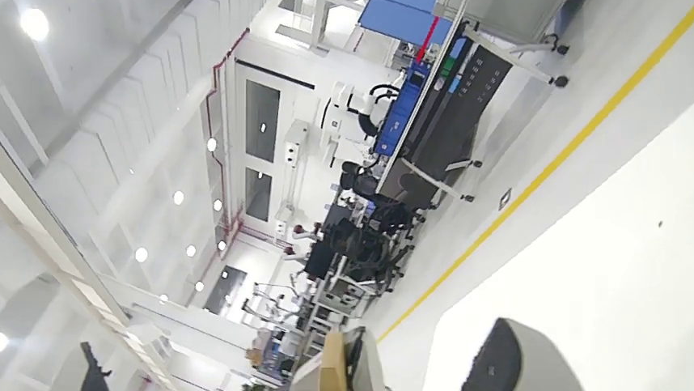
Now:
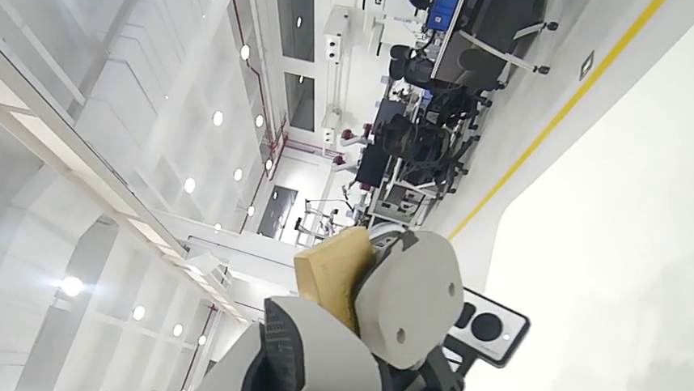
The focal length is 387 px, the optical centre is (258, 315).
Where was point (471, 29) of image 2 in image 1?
[411, 158]
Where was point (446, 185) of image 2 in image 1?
[384, 285]
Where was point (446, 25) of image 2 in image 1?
[391, 152]
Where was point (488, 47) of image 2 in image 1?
[424, 174]
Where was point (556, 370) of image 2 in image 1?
out of view
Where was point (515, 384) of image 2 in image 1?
out of view
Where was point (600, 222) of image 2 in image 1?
hidden
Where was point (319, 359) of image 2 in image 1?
moved
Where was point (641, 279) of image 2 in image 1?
hidden
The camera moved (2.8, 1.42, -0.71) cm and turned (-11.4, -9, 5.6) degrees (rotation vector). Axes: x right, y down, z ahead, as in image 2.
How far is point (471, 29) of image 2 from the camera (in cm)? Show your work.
Match in image 1: (411, 158)
Lens distortion: too large to triangulate
Depth ≈ 251.6 cm
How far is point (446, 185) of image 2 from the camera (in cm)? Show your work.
Match in image 1: (384, 285)
Lens distortion: small
Corrected for the turn = (384, 285) rotated by (11.4, 9, -5.6) degrees = (454, 183)
Parallax in x = 454 − 446 = 8 px, too small to triangulate
Depth ≈ 416.7 cm
